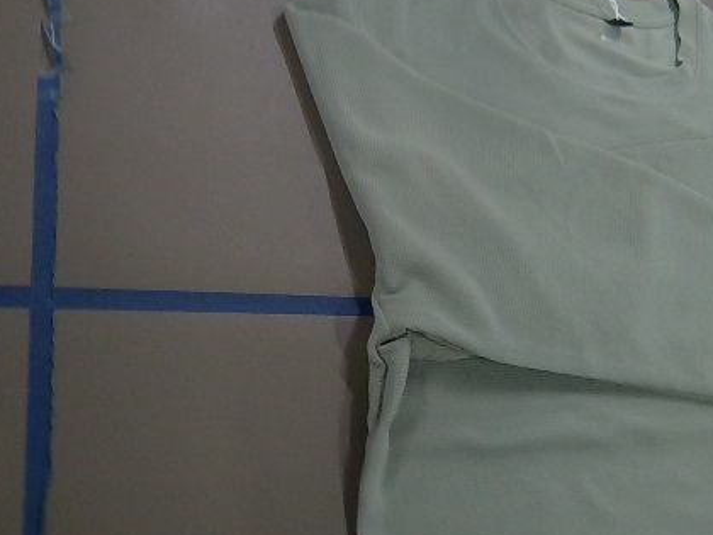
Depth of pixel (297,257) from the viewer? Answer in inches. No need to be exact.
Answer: 14
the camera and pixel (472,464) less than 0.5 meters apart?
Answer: yes
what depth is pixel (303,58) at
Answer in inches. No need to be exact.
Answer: 16
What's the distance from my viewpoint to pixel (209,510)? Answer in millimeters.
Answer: 307
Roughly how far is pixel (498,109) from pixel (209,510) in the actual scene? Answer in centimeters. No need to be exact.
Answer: 28
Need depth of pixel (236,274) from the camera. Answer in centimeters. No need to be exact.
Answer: 35
